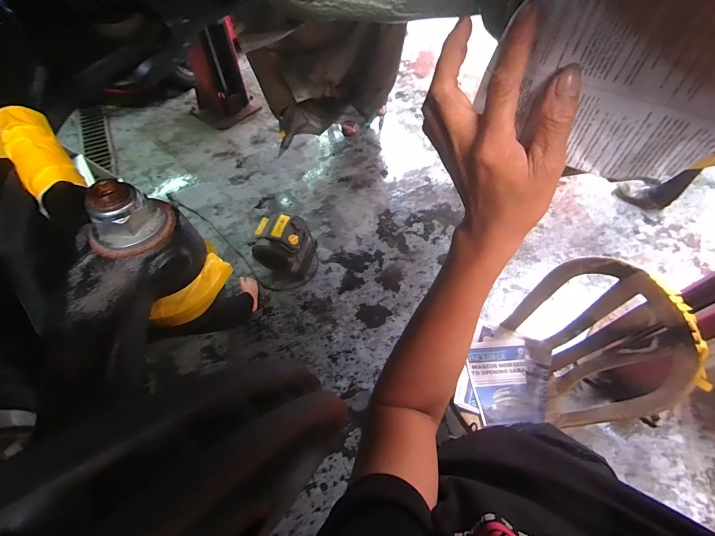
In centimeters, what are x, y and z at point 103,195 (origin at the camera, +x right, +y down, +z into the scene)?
(-8.5, -2.4, 11.3)

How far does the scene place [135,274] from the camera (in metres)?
0.12

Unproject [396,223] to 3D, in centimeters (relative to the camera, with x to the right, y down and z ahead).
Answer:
(24.6, -28.6, 214.3)

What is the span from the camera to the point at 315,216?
2.15 metres

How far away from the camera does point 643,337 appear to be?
0.89 m

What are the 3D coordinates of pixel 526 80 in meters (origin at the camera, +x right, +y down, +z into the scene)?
(0.119, -0.133, 0.238)

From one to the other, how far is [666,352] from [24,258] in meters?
1.17

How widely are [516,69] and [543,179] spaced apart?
0.08 meters

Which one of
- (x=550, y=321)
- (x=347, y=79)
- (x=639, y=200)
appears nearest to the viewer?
(x=347, y=79)

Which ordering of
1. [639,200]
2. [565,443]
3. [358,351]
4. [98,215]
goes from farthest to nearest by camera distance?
[639,200] > [358,351] > [565,443] > [98,215]

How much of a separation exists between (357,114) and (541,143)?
1.15 meters

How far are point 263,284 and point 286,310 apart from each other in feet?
0.70

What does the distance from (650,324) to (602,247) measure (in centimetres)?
143.9

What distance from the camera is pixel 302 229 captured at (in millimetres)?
1739

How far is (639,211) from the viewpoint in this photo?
219.5 centimetres

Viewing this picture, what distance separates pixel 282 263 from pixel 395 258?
0.66m

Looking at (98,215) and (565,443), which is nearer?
(98,215)

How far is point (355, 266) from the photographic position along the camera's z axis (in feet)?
6.32

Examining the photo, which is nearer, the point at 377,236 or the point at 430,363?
the point at 430,363

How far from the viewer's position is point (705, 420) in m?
1.46

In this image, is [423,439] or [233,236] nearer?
[423,439]

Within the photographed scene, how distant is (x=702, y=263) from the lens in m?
1.98

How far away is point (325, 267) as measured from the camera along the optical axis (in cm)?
192.3
